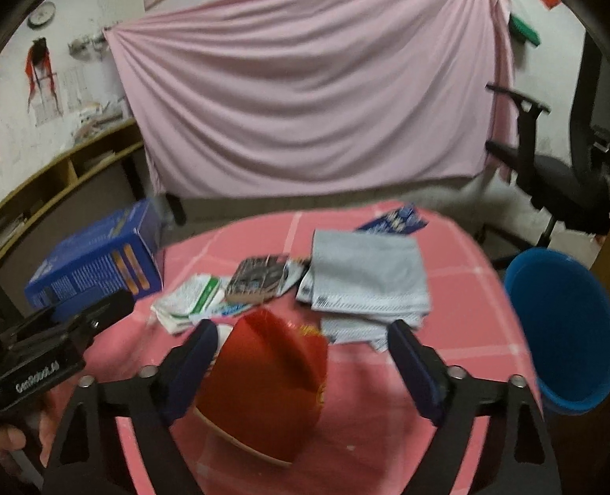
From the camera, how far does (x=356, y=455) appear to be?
89 millimetres

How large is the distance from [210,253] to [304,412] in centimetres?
21.6

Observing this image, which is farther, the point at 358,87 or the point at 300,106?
the point at 300,106

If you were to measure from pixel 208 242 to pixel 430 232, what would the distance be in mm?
274

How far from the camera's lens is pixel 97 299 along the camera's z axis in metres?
0.177

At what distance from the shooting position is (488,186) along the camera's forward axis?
87.8cm

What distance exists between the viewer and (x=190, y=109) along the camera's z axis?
845 millimetres

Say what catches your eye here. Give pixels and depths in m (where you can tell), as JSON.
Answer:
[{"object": "dark blue wrapper", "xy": [394, 222], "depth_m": 0.208}, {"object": "grey folded bag", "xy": [366, 277], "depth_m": 0.156}, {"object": "blue bin", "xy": [563, 328]}, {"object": "red folded paper", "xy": [271, 387], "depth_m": 0.106}]

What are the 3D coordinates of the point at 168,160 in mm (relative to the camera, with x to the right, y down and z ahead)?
(-641, -416, 966)

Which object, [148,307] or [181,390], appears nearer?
[181,390]

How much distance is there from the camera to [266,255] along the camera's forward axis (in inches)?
9.72

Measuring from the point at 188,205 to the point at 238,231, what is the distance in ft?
3.695

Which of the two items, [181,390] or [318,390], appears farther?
[318,390]

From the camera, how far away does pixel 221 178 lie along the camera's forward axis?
103.4cm

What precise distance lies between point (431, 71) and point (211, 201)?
1203mm

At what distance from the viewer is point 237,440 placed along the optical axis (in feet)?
0.275

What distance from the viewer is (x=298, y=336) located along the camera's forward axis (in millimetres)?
120

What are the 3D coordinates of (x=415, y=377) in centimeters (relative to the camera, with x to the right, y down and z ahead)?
(4.1, 4.7, 7.2)
